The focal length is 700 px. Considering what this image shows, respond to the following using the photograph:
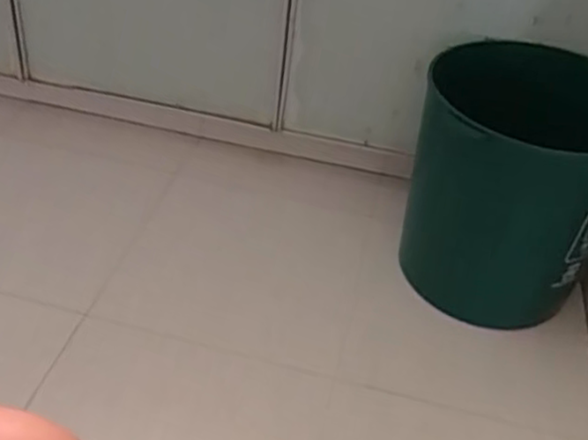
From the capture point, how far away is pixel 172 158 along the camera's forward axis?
109.5 centimetres

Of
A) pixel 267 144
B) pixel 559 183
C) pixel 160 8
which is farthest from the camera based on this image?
pixel 267 144

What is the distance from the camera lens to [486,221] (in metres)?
0.780

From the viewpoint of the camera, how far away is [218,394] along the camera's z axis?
759 mm

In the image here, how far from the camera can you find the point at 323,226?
1.050 m

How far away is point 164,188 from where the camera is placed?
1.090 meters

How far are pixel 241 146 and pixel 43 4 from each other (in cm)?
35.9

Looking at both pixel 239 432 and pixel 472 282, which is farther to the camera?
pixel 472 282

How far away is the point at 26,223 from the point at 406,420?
2.315ft

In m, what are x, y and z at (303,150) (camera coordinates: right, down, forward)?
(0.015, -0.108, 1.080)

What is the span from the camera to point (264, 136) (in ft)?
3.513

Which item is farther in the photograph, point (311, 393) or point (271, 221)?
point (271, 221)

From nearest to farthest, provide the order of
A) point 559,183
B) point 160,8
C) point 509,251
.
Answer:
point 559,183 < point 509,251 < point 160,8

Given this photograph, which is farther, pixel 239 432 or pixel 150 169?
pixel 150 169

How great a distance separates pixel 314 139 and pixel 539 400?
482mm

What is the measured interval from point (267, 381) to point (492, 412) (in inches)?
9.80

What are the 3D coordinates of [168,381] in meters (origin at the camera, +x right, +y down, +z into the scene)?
(-0.137, 0.177, 0.767)

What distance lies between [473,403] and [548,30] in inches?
19.40

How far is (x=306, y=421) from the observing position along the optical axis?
0.745 metres

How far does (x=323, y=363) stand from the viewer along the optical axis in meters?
0.803

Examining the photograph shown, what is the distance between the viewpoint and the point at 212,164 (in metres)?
1.100

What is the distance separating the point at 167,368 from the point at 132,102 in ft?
1.532

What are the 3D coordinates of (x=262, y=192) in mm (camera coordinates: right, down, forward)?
(-49, -43, 1071)
